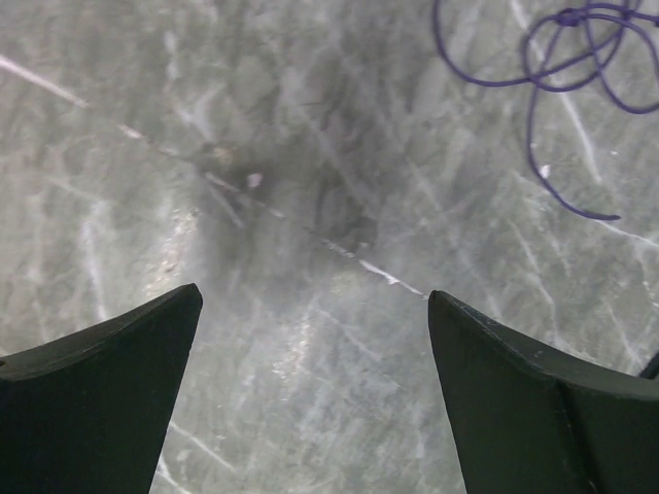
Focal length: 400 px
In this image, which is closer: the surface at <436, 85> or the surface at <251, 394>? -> surface at <436, 85>
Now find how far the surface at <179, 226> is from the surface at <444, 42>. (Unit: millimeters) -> 146
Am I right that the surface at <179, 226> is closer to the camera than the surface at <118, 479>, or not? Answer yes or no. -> no
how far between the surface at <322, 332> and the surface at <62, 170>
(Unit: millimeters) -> 143
